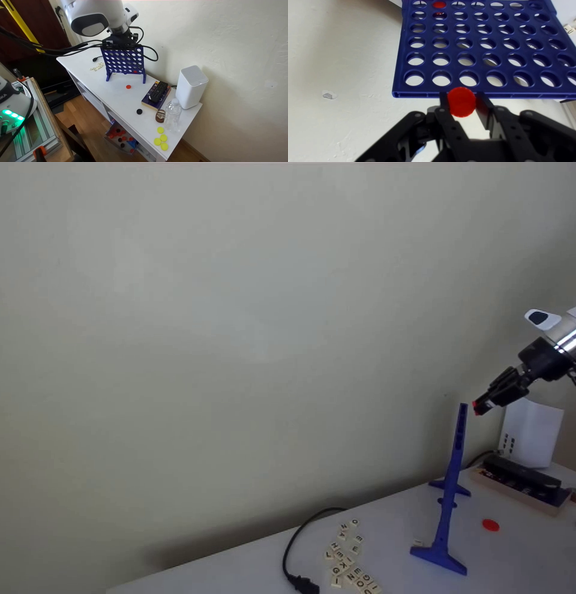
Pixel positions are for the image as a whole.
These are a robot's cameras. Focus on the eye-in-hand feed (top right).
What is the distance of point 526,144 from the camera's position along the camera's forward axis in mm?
82

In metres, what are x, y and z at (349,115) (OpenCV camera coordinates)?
(-0.130, 0.052, 0.258)

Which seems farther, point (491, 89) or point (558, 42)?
point (558, 42)

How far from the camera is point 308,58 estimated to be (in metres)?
0.260

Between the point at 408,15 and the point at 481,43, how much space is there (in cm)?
12.7

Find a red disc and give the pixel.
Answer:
[439, 4]

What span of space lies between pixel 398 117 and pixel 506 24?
0.245 m

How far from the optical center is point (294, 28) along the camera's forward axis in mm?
268

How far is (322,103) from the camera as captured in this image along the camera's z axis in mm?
244

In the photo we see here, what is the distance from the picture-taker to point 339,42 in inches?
11.82

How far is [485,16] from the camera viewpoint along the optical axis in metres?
0.282

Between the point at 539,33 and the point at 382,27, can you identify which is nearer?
the point at 539,33

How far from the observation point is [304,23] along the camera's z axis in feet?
0.916

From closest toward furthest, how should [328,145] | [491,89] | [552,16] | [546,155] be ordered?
[546,155] → [491,89] → [328,145] → [552,16]

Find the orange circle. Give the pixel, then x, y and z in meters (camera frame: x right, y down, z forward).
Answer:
[461,102], at (0.028, 0.020, 0.162)

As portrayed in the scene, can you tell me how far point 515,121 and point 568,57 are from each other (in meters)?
0.198

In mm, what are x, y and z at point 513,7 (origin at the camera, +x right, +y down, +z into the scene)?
(144, -133, 294)

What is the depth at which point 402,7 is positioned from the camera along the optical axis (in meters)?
0.285

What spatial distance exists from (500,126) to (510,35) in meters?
0.197
